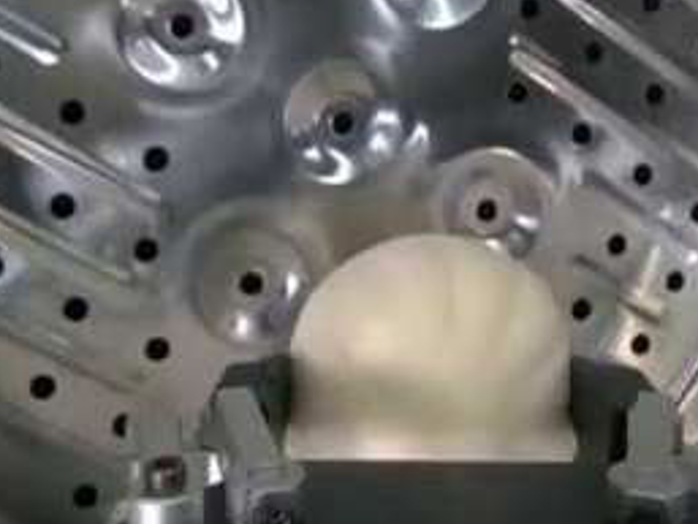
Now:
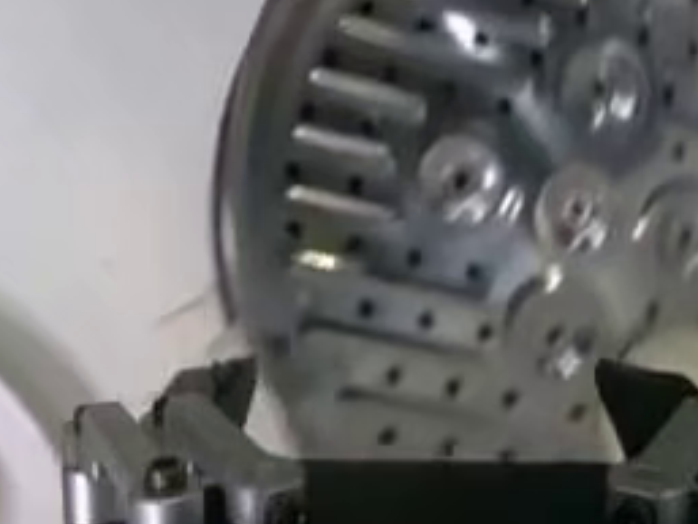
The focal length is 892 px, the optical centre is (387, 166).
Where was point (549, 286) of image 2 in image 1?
[269, 215]
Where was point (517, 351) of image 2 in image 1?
[188, 289]
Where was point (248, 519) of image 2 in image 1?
on the gripper
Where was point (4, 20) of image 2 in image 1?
out of view
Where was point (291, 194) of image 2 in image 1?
out of view
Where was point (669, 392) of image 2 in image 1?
on the gripper
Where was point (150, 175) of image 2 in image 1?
out of view
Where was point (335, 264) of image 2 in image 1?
out of view
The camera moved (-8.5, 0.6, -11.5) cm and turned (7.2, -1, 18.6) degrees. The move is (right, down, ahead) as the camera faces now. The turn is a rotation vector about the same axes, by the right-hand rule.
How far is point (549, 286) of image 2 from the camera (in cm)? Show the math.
In image 1: (269, 215)
Lens distortion: small
Without the rotation = (269, 215) rotated by (-7.2, 1, -18.6) degrees = (323, 360)
Parallax in x = 323 - 549 = -226 px
Pixels from centre = 323 - 387 = -64 px
Depth = (focal length * move right - pixels from centre * move ahead) / parallax = (892 * (-8.5) - (-64) * (-11.5)) / (-226) = (-7582 - 736) / (-226) = -8318 / (-226) = 36.8 cm
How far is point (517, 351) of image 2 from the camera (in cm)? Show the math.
In image 1: (188, 289)
Lens distortion: small
Without the rotation = (188, 289) rotated by (-7.2, 1, -18.6) degrees = (268, 460)
Parallax in x = 268 - 517 = -249 px
Pixels from centre = 268 - 387 = -119 px
Depth = (focal length * move right - pixels from centre * move ahead) / parallax = (892 * (-8.5) - (-119) * (-11.5)) / (-249) = (-7582 - 1368.5) / (-249) = -8950.5 / (-249) = 35.9 cm
